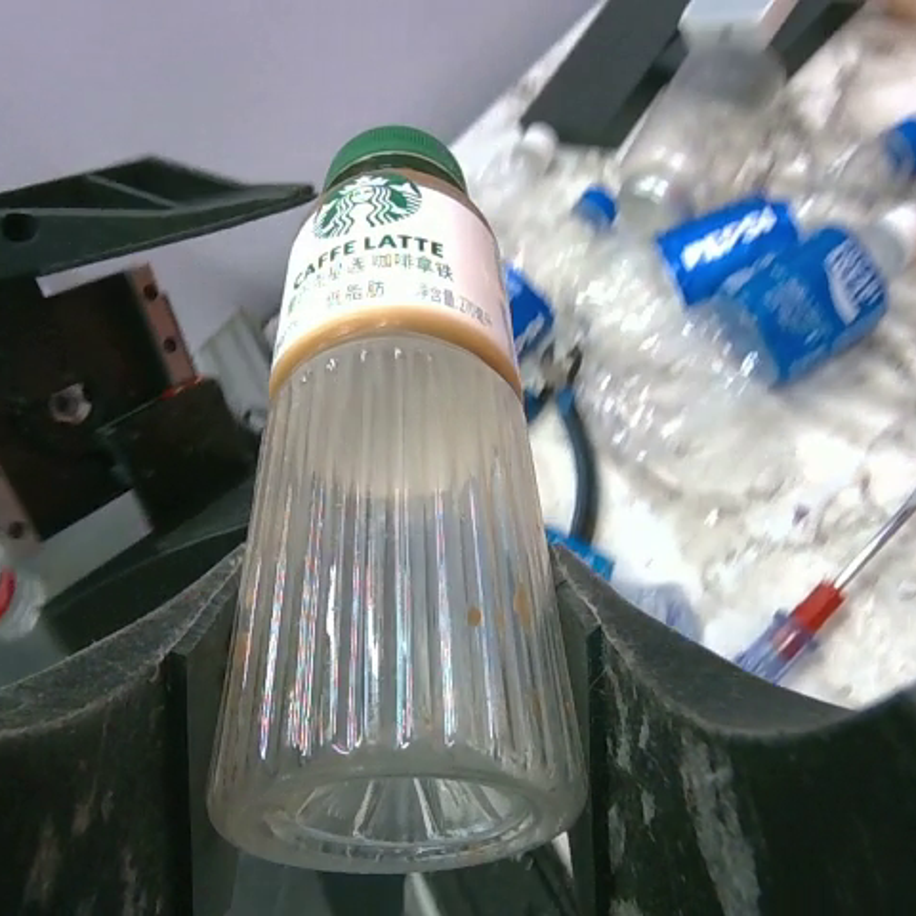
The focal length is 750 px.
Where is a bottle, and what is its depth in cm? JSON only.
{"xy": [395, 735], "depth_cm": 8.7}
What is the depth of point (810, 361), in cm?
40.4
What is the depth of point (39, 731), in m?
0.063
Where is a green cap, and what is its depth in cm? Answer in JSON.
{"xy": [395, 144], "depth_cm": 18.6}
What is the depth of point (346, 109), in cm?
72.4
